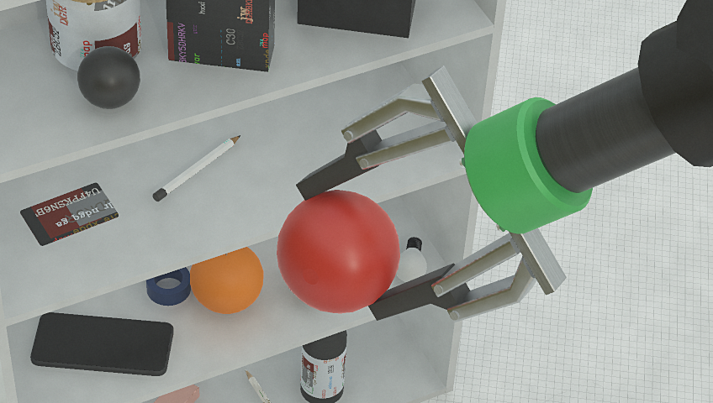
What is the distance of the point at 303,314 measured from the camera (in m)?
2.002

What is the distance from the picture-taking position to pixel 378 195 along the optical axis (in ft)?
6.118

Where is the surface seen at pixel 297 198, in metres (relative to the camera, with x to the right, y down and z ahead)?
(-0.061, -0.003, 1.856)

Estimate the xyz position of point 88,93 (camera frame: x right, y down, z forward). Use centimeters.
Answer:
(-24.0, -9.7, 162.7)

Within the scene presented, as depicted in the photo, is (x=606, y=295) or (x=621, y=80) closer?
(x=621, y=80)

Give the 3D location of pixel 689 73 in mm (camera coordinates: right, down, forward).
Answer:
(135, -52, 736)

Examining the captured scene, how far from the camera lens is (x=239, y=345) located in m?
1.968

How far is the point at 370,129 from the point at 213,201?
1015 mm

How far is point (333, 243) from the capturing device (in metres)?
0.861

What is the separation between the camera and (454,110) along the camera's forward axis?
0.825 metres

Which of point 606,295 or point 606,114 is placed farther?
point 606,295

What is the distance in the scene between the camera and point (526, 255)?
836 millimetres

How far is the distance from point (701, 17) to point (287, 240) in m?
0.246

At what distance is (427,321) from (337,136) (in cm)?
34.6

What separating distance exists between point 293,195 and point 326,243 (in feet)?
3.279

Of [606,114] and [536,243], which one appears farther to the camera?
[536,243]

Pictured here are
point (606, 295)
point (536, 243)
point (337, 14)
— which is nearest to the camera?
point (536, 243)

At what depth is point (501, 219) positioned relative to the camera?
813 millimetres

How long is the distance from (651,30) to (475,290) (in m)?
1.855

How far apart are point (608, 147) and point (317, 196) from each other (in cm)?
16.6

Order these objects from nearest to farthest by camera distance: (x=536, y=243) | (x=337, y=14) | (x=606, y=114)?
1. (x=606, y=114)
2. (x=536, y=243)
3. (x=337, y=14)

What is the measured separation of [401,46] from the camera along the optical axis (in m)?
1.733

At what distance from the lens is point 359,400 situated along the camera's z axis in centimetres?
216.5
